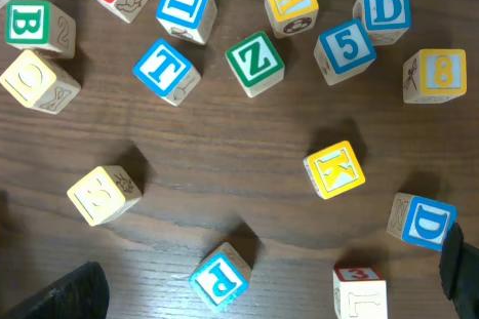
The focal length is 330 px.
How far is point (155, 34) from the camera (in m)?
0.25
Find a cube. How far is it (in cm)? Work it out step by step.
Location: (104, 193)
Edges: (80, 212), (128, 176)
Size in pixels = √((128 - 80)² + (212 - 176)²) = 60 px
Real size ≈ 3.9 cm
Depth = focal length × real size / size in pixels = 330 × 3.9 / 60 = 21.4 cm
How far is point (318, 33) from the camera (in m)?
0.25
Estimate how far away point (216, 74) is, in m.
0.25
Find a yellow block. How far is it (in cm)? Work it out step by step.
Location: (332, 165)
Edges: (312, 180), (357, 160)
Size in pixels = √((357 - 312)² + (180 - 160)²) = 49 px
Real size ≈ 3.2 cm
Depth = focal length × real size / size in pixels = 330 × 3.2 / 49 = 21.6 cm
